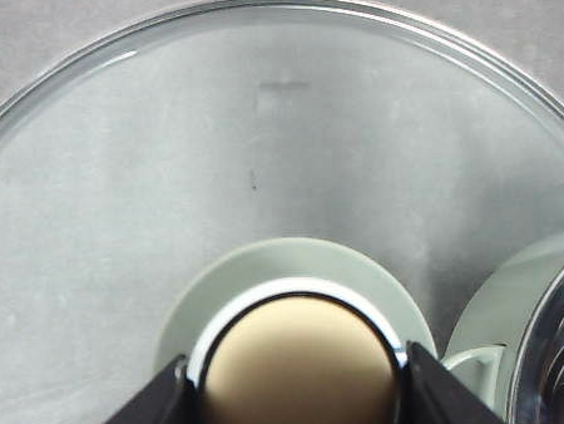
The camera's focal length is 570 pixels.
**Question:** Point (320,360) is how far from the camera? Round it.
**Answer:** ~0.11 m.

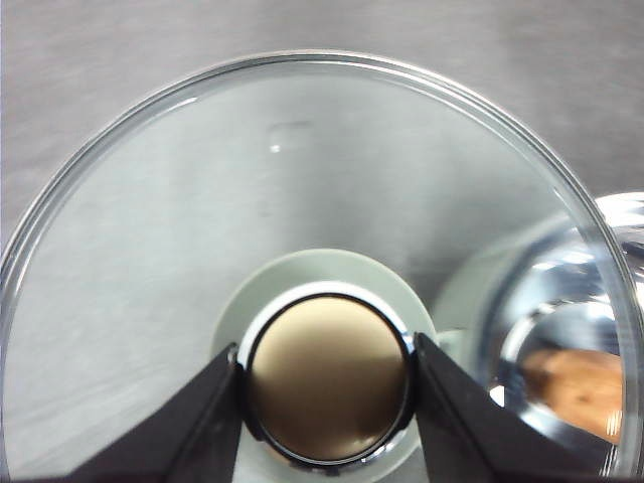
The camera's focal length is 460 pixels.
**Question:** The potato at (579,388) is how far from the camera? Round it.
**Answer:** ~0.30 m.

